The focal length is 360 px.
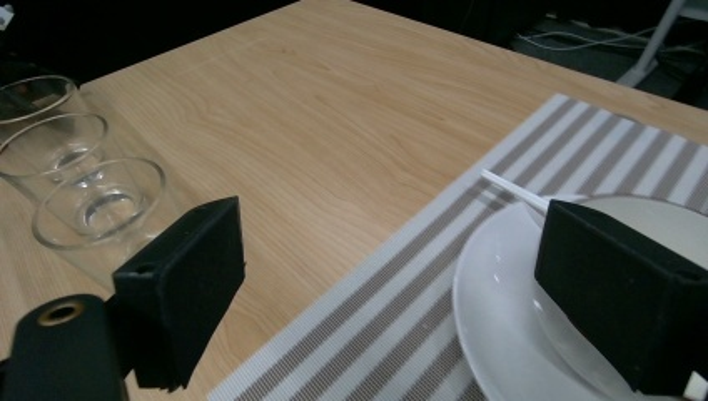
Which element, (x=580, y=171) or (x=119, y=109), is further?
(x=119, y=109)

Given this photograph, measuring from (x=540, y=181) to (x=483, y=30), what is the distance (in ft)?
4.582

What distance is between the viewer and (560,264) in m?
0.084

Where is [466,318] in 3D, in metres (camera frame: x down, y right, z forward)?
(0.073, 0.070, 0.224)

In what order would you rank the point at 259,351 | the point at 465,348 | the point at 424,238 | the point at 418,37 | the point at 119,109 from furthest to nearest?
the point at 418,37 > the point at 119,109 > the point at 424,238 > the point at 259,351 > the point at 465,348

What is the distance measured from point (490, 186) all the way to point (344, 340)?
182 mm

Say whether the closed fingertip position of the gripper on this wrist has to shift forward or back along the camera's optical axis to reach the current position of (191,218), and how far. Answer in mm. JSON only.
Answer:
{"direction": "back", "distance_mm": 33}

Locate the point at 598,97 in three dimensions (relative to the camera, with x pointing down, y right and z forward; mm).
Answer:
(-115, 275, 404)

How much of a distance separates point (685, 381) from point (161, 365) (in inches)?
3.65

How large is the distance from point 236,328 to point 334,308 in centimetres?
6.7

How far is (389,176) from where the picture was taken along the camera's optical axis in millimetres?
335

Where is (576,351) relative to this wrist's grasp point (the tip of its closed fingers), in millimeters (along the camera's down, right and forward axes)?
(66, 98, 59)

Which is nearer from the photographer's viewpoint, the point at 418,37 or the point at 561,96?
the point at 561,96

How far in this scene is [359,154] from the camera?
14.07 inches

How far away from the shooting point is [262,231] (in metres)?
0.299

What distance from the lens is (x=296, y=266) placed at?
27.4 cm

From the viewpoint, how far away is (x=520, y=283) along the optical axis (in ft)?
0.813

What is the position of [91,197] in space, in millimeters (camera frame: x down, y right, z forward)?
(-1, -183, 252)

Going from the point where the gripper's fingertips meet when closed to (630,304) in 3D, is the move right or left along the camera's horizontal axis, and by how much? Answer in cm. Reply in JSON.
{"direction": "right", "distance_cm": 4.3}

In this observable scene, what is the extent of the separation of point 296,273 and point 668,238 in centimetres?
23.3

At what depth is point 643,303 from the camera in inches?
2.52

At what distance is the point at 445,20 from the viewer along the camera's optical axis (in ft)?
4.753

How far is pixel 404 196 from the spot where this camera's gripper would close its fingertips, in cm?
20.7

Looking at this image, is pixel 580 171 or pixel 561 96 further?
pixel 561 96

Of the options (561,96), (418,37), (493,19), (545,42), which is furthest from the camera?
(545,42)

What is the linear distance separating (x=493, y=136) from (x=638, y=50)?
1827mm

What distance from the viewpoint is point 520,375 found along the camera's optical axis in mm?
210
